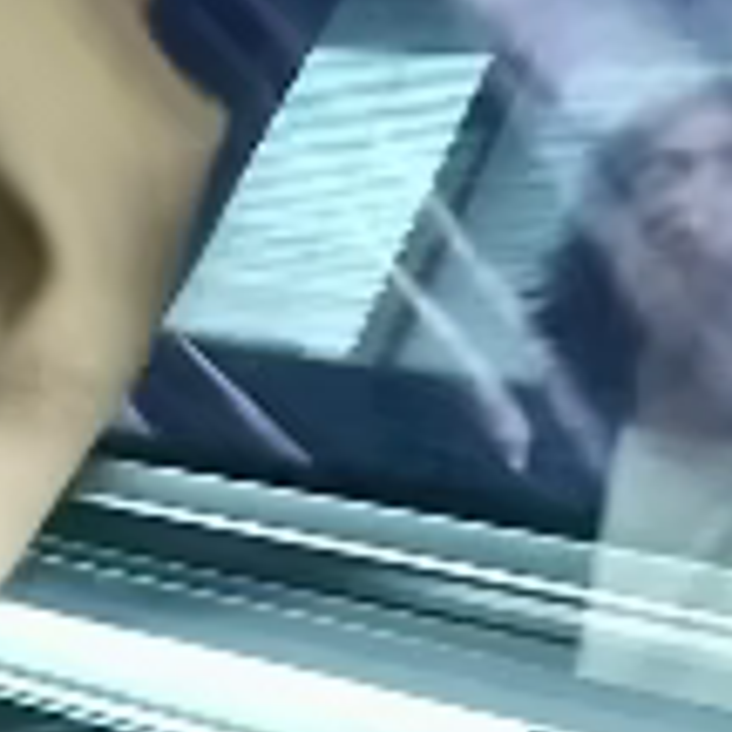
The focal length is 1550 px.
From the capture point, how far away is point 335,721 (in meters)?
0.267

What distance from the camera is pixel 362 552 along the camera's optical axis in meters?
0.223

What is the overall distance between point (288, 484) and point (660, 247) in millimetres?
73

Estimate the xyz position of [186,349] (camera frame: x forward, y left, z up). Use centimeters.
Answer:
(20.0, 2.3, 0.2)

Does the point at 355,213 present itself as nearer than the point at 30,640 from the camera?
Yes

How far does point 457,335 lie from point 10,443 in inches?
2.29

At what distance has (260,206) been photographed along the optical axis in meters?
0.175

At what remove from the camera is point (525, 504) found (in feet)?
0.662

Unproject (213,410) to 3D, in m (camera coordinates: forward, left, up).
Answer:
(0.209, 0.020, -0.006)

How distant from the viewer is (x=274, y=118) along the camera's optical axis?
0.540 ft

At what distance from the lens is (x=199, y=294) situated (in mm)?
191

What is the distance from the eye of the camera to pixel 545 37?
0.482ft

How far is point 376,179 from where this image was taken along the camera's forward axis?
0.167 metres

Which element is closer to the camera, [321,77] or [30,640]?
[321,77]

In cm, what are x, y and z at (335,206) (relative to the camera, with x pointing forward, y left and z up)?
(17.2, 0.3, 1.7)

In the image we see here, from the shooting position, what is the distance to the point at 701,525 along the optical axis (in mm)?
193

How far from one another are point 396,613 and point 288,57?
0.335 ft

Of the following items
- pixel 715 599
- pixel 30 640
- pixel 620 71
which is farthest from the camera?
pixel 30 640

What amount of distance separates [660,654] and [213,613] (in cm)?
7.4

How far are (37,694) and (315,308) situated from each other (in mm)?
147

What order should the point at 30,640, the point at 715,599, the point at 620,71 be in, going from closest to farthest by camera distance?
the point at 620,71 < the point at 715,599 < the point at 30,640

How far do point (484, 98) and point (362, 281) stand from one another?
3.2cm
